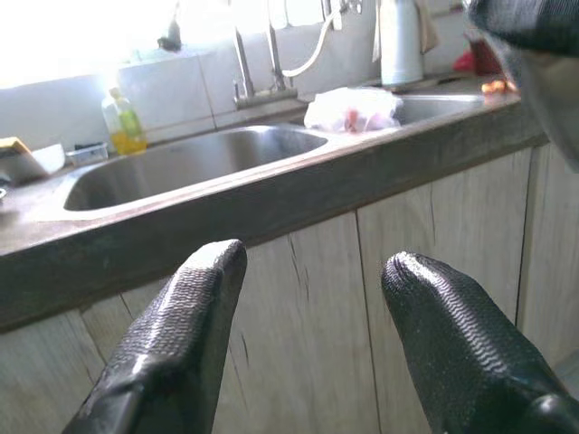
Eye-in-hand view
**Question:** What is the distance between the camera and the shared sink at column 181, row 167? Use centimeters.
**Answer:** 89.8 centimeters

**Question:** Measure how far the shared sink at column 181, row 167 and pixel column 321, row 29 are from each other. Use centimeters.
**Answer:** 59.4 centimeters

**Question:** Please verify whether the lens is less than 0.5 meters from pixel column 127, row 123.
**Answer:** no

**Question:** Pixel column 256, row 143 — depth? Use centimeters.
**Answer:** 89.2 centimeters

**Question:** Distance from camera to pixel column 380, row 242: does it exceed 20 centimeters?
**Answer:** yes

